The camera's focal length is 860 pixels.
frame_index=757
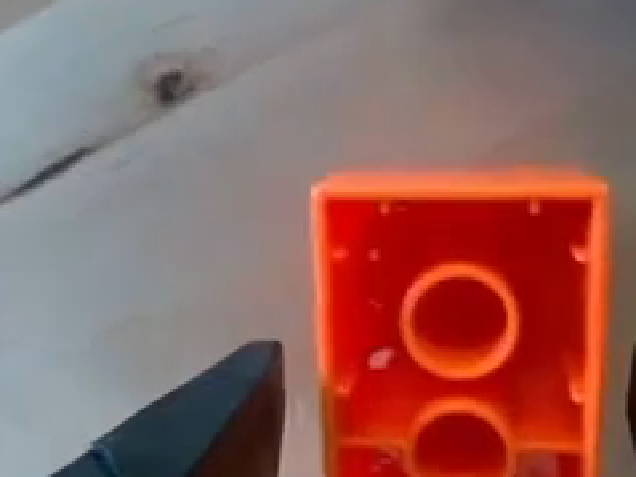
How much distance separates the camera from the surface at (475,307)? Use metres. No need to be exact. Roughly 0.10m.
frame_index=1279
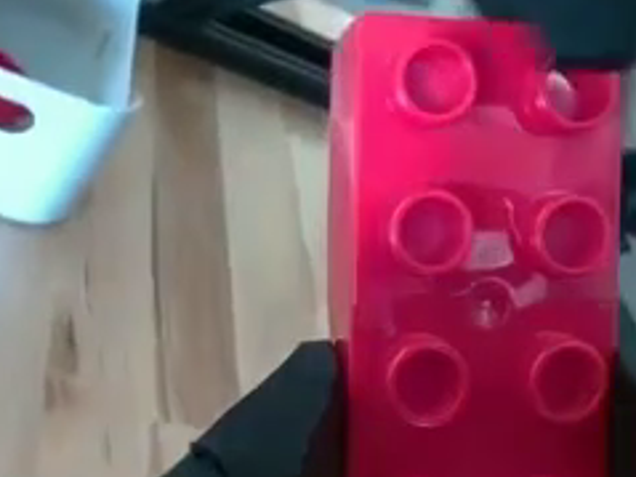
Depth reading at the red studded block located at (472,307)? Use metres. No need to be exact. Roughly 0.10m.
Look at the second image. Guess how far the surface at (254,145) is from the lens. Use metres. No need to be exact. Roughly 0.56m.
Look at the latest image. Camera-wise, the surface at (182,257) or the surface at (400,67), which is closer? The surface at (400,67).
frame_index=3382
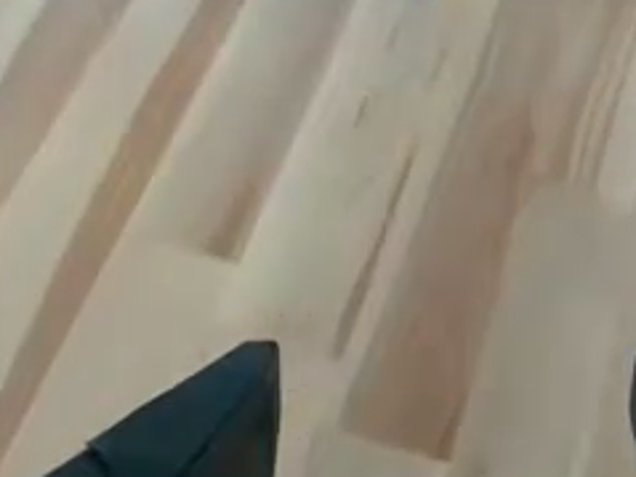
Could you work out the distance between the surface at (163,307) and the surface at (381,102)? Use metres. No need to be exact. Roughly 0.12m.
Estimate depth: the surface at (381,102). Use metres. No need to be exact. Roughly 0.34m.
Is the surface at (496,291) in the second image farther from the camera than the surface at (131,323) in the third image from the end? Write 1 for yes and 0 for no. 0
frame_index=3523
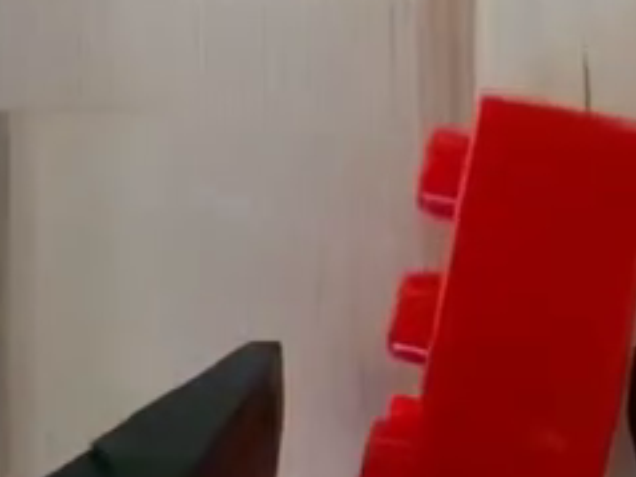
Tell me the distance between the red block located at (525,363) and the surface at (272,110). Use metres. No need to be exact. Roughly 0.05m.
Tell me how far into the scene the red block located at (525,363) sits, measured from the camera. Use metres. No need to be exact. Roughly 0.08m.
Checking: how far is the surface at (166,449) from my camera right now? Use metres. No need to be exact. Roughly 0.08m.
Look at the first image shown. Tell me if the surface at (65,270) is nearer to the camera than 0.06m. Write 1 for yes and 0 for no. 0
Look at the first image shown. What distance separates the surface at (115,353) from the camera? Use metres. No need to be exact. Roughly 0.12m.
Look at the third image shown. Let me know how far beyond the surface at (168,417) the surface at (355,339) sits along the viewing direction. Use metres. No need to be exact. Roughly 0.21m.
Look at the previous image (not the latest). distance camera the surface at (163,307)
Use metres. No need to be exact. Roughly 0.30m.
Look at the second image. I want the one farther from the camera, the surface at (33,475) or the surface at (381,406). The surface at (33,475).
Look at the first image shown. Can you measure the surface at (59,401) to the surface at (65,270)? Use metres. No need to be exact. Roughly 0.02m.
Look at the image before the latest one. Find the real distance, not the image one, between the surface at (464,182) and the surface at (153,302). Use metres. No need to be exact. Roughly 0.12m.
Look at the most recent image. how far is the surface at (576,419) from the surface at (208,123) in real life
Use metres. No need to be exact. Roughly 0.06m.
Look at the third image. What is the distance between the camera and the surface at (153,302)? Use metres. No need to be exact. Roughly 0.30m.
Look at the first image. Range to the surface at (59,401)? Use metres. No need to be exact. Roughly 0.13m.
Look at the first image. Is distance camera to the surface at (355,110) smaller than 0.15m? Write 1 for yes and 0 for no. 1
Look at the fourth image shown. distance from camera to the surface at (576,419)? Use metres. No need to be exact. Roughly 0.08m.
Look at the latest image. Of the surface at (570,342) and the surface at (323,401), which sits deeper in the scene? The surface at (323,401).
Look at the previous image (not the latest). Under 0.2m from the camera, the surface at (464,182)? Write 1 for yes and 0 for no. 0
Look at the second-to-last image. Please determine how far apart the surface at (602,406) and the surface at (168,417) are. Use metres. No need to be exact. Roughly 0.23m.
